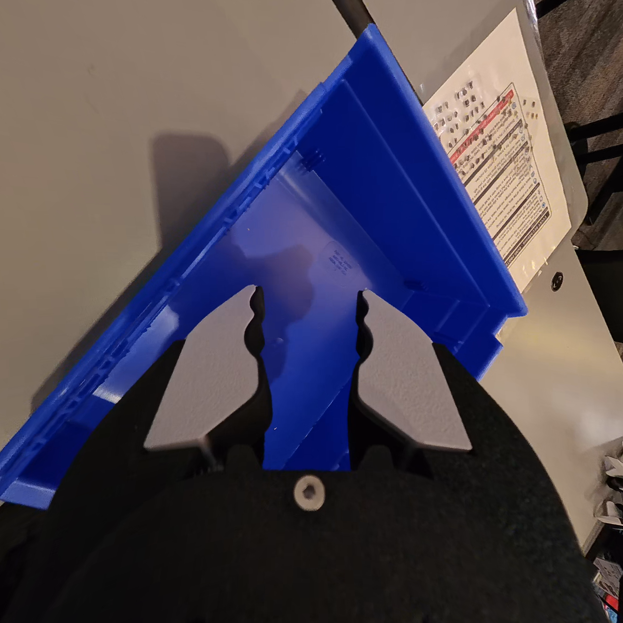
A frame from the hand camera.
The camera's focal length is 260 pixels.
Input: From where this photo was taken, how far away is the grey table at pixel <101, 118>? Roughly is fine.
Output: The camera is 16 centimetres from the grey table at pixel <101, 118>.
Input: What depth does the camera see the laminated printed sheet at pixel <499, 162> at? Roughly is fine.
Output: Approximately 30 centimetres.
Input: What's the distance to the blue bin at pixel <387, 141> from the camera position? Roughly is fine.
Output: 15 centimetres.
Input: ok so the surface at <33, 52> and the surface at <211, 452>, which one is further away from the camera in this shot
Output: The surface at <33, 52> is further.
Input: If I'm looking through this camera, how far away is the surface at <175, 6>? Roughly is fine.
Output: It's roughly 16 centimetres from the lens.
